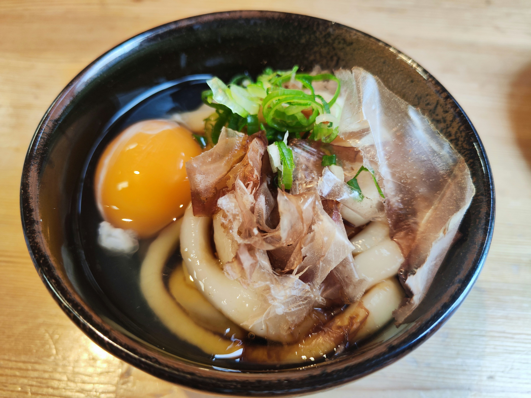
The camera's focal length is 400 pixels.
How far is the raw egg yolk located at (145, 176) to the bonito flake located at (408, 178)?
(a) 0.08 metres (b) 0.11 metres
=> (a)
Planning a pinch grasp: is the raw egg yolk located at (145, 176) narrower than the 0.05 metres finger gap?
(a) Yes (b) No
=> (a)
